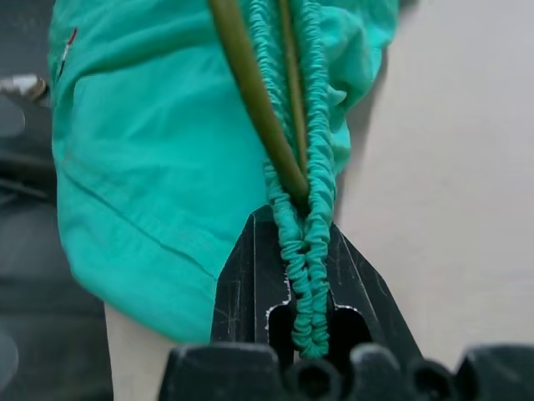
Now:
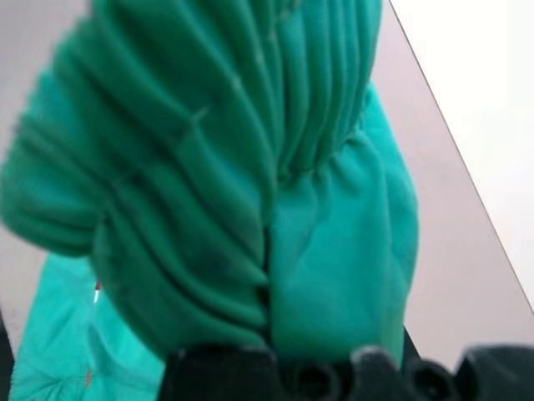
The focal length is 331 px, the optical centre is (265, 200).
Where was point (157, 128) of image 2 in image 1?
out of view
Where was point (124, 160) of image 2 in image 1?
out of view
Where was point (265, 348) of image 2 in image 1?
on the gripper
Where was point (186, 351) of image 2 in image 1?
on the gripper
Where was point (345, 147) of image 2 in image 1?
out of view
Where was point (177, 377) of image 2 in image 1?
on the gripper
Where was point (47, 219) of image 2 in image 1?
out of view
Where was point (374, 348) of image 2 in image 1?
on the gripper
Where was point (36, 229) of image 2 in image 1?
out of view
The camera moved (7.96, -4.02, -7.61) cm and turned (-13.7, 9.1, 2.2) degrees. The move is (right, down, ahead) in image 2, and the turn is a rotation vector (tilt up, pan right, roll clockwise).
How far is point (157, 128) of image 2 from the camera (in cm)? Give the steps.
Match in image 1: out of view, so can't triangulate
Depth by eye ≈ 6.0 cm
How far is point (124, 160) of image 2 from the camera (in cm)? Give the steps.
Match in image 1: out of view, so can't triangulate
Depth by eye ≈ 6.2 cm
